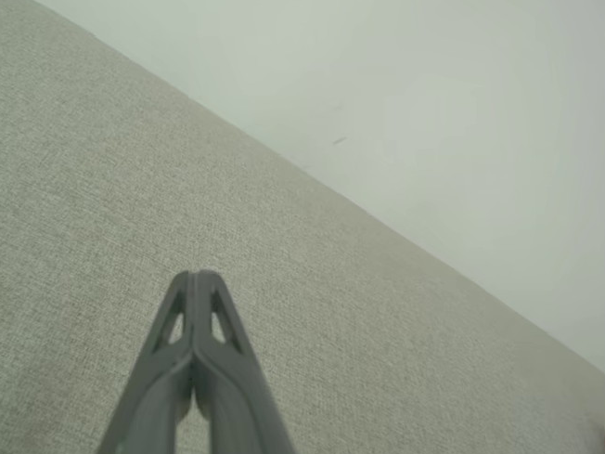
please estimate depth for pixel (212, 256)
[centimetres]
25.3cm.
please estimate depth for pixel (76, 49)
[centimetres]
32.8cm.
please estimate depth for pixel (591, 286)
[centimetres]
84.9cm.
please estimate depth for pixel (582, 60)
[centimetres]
62.9cm.
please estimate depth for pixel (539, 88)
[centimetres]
64.3cm.
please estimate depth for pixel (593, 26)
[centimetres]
60.6cm.
